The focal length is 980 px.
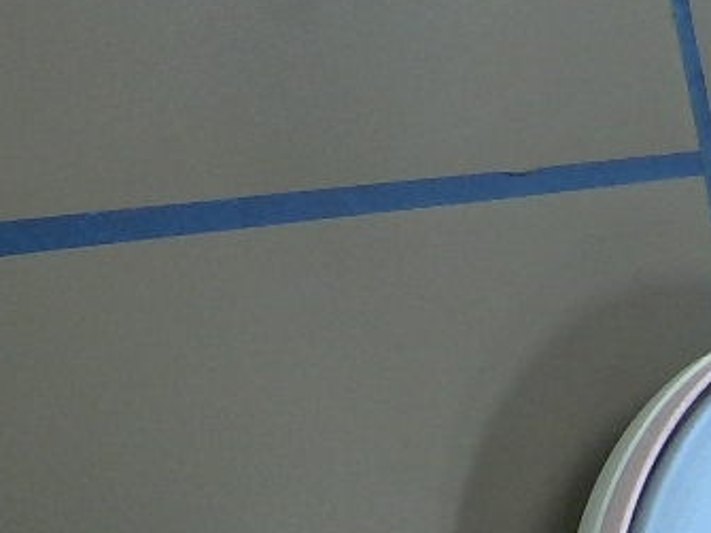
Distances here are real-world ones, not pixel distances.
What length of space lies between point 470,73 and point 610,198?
0.243 ft

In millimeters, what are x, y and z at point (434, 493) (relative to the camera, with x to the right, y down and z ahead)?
(26, 76, 332)

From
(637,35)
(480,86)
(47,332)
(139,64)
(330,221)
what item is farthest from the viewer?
(637,35)

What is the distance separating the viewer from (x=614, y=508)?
0.324 meters

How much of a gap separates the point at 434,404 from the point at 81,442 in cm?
11.9

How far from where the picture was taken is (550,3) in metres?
0.379

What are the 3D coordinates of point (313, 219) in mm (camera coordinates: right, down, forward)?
(-14, -15, 323)

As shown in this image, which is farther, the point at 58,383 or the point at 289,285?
the point at 289,285

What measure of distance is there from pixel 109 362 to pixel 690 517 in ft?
0.701

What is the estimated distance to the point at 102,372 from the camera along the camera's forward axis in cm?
28.6

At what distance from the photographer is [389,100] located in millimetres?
341

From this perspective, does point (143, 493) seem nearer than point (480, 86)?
Yes

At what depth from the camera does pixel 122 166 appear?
29.5cm

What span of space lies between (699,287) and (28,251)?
0.844ft

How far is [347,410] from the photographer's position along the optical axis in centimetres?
32.1

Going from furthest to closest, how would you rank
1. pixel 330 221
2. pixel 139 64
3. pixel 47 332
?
pixel 330 221, pixel 139 64, pixel 47 332

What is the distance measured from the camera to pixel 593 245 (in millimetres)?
375

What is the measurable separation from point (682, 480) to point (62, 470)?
213 mm

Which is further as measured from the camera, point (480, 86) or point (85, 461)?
point (480, 86)

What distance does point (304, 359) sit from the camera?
0.316 meters

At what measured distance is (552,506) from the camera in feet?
1.159

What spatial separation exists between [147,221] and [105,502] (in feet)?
0.276

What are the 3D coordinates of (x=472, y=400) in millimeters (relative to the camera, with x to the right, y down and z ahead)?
(40, 46, 343)
